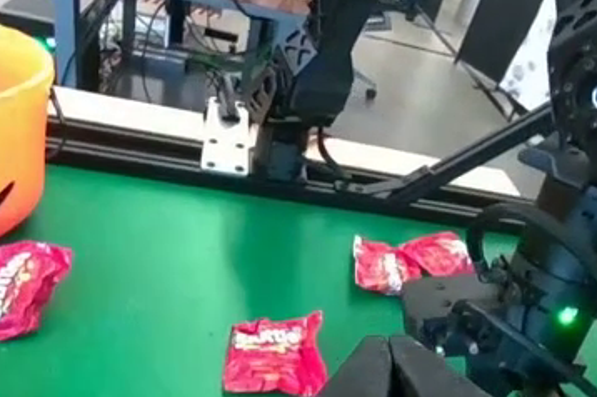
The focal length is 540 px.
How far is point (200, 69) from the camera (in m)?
2.561
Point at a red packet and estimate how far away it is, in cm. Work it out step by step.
Pixel: (274, 362)
Endpoints: (227, 353), (319, 353)
Size in pixels = 319 − 227 = 92 px
True size ≈ 6.8 cm
Distance from the camera = focal length × true size / size in pixels = 540 × 6.8 / 92 = 39.9 cm
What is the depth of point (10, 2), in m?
1.857
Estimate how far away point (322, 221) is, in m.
0.584
